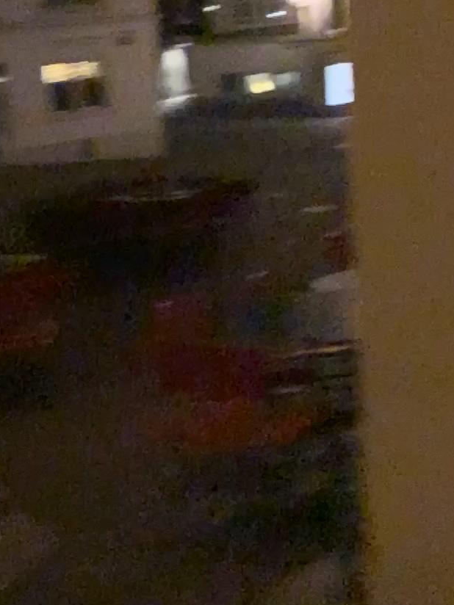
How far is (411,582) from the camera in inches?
102

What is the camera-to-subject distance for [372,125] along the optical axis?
2.39m

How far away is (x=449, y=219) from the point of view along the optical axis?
231 cm

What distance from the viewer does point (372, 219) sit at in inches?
95.9

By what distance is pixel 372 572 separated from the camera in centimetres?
276

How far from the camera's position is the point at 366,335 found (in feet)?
8.37

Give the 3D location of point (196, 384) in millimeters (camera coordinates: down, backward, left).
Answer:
(279, -4042, 104)

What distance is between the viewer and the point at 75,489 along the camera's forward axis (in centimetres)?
475

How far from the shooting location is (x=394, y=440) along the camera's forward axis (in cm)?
254

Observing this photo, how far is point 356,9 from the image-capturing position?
2.35m
